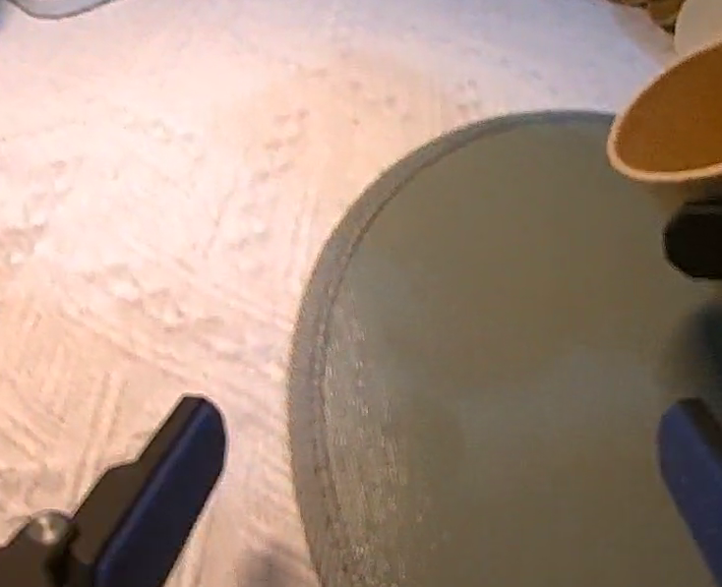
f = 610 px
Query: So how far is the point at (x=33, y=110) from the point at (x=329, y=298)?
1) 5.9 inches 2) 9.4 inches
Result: 1) 5.9 inches
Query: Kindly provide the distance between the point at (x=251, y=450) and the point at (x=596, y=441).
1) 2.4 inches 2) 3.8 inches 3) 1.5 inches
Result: 2) 3.8 inches
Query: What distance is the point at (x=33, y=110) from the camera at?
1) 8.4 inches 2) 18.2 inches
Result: 1) 8.4 inches
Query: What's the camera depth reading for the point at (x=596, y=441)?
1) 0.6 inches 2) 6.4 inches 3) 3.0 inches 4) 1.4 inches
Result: 2) 6.4 inches
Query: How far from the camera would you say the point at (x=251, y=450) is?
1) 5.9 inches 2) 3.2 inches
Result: 1) 5.9 inches
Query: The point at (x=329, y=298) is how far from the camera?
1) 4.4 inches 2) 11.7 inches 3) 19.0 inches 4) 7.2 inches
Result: 4) 7.2 inches
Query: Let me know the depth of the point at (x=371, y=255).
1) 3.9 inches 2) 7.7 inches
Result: 2) 7.7 inches
